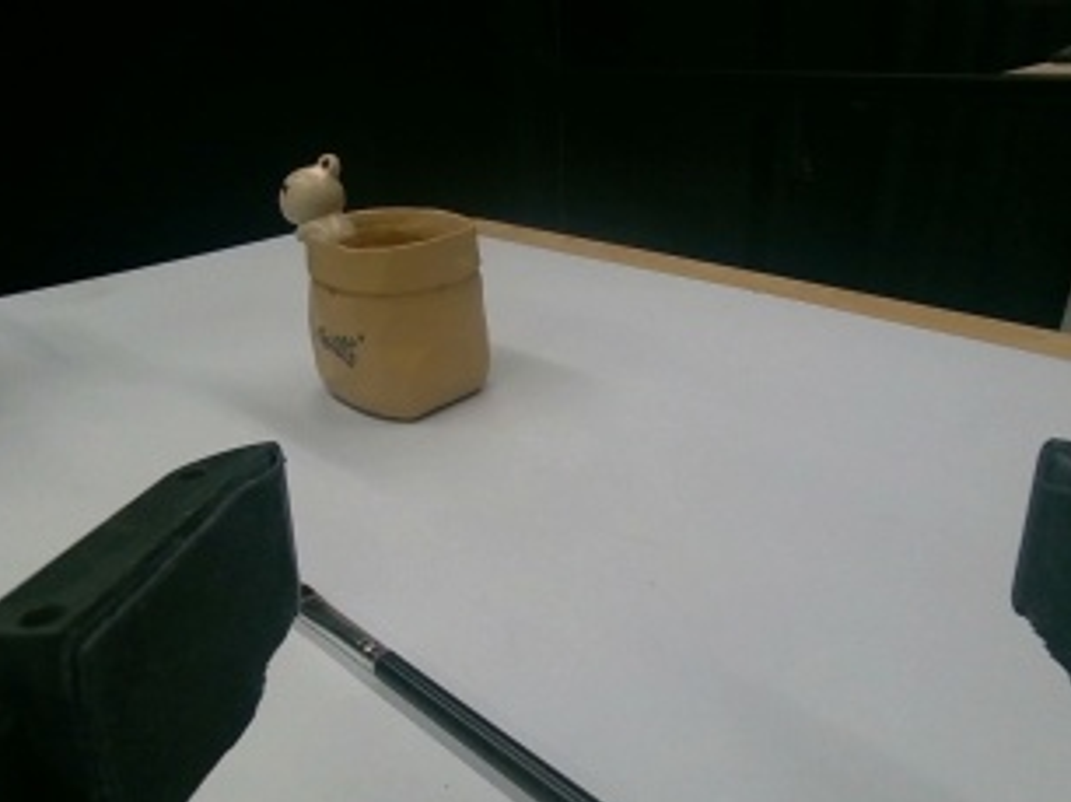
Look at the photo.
How much is the width of the tan sack-shaped pot at (x=397, y=306)? In cm, please. -> Somewhere near 7.6 cm.
Depth-wise, which is further back, the tan sack-shaped pot at (x=397, y=306) or the pen at (x=509, y=758)? -> The tan sack-shaped pot, I'd say.
Now find how far the pen at (x=509, y=758) is from the tan sack-shaped pot at (x=397, y=306). In cm, please. -> 19.5 cm or so.
